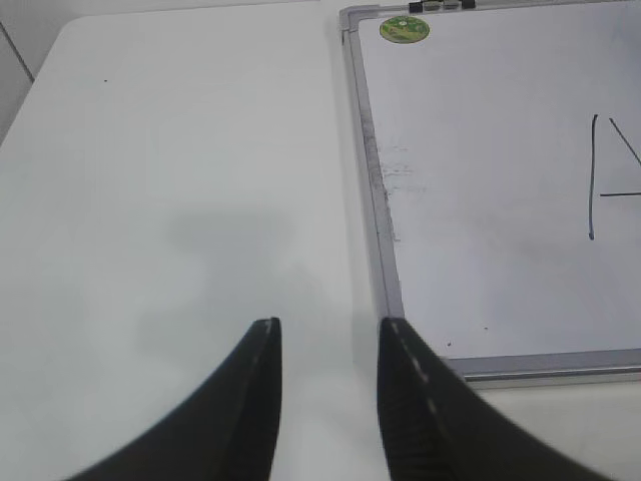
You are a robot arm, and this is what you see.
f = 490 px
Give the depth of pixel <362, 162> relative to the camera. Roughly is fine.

17 inches.

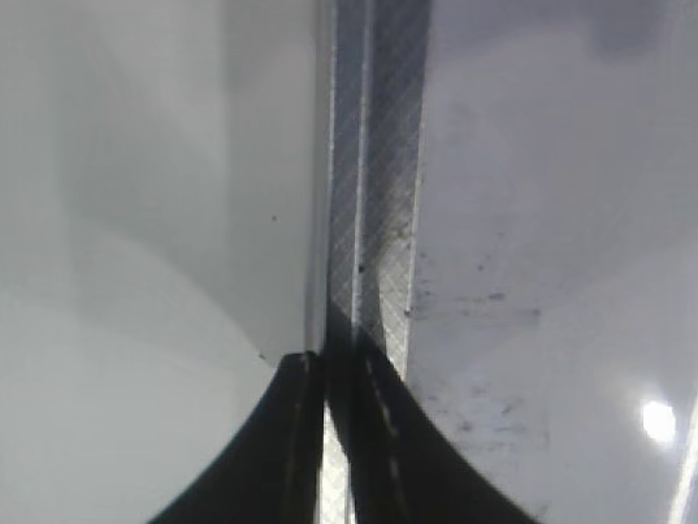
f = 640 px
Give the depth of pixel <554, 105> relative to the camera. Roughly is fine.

5 inches.

